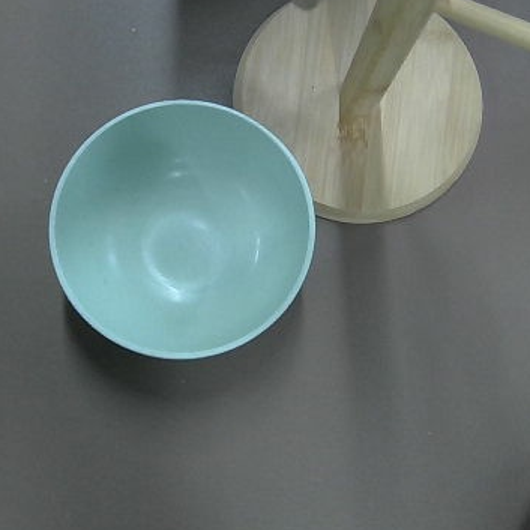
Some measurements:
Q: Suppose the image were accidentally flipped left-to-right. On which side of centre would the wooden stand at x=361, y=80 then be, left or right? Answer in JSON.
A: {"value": "left"}
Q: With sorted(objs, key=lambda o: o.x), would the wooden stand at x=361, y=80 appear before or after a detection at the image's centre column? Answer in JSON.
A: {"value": "after"}
